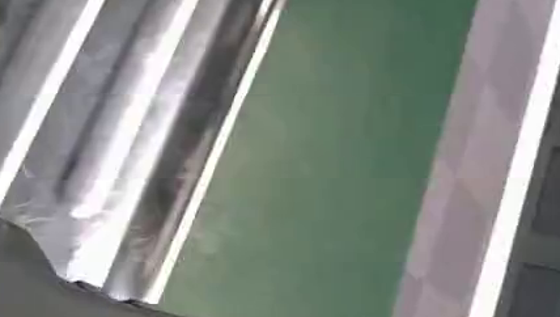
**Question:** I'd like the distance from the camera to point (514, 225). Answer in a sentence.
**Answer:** Its depth is about 252.7 centimeters.

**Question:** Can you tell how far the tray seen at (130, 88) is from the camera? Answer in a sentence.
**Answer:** The depth is 30.8 centimeters.

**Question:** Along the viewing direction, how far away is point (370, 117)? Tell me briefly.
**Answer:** 59.7 centimeters.

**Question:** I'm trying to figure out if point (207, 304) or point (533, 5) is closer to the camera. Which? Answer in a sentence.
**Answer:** Point (207, 304) is nearer.

